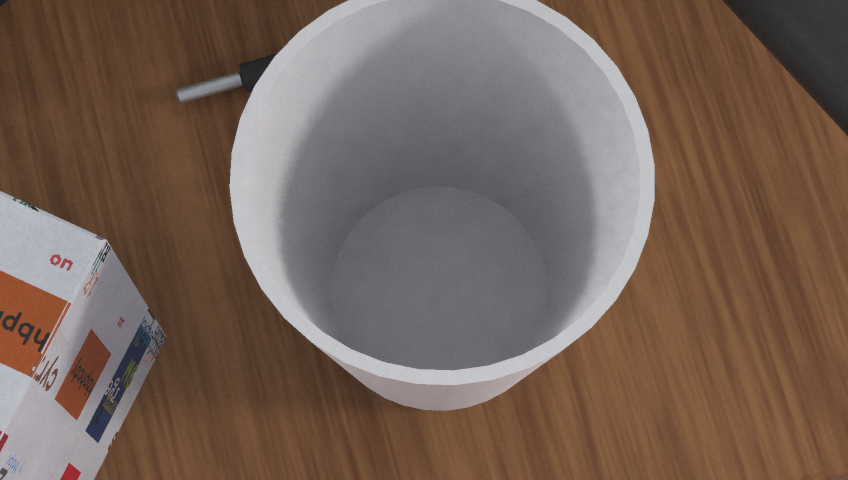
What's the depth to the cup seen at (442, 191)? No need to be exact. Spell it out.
Forty-eight centimetres
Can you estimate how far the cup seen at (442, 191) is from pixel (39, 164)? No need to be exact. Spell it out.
Eleven centimetres
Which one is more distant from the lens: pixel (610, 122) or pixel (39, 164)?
Pixel (39, 164)
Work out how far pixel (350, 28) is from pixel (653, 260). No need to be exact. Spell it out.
Twelve centimetres
